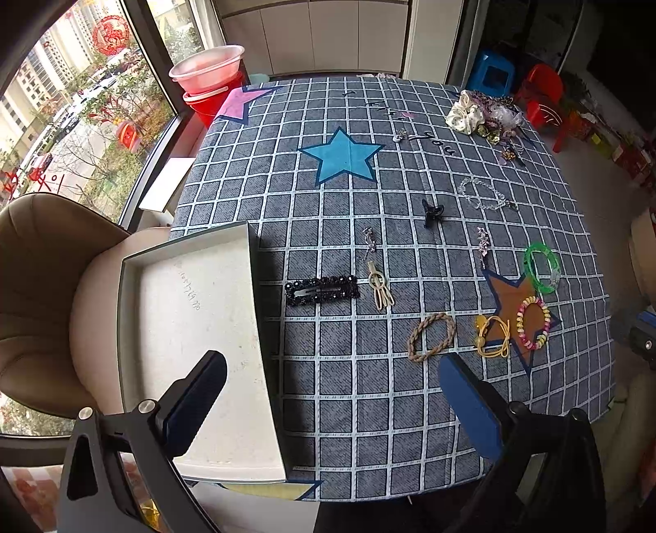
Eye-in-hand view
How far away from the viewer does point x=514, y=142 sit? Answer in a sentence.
It's roughly 37.6 centimeters from the lens.
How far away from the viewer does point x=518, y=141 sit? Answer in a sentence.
It's roughly 37.7 centimeters from the lens.
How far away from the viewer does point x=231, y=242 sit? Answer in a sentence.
It's roughly 30.7 centimeters from the lens.
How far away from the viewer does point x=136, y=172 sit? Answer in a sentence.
It's roughly 87.1 centimeters from the lens.
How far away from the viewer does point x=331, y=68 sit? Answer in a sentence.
It's roughly 125.9 centimeters from the lens.
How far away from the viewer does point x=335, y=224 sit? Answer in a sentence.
It's roughly 31.6 centimeters from the lens.
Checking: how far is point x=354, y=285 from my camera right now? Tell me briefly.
Close to 28.7 centimeters.
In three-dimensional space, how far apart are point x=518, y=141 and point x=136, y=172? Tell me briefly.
About 145.6 centimeters.
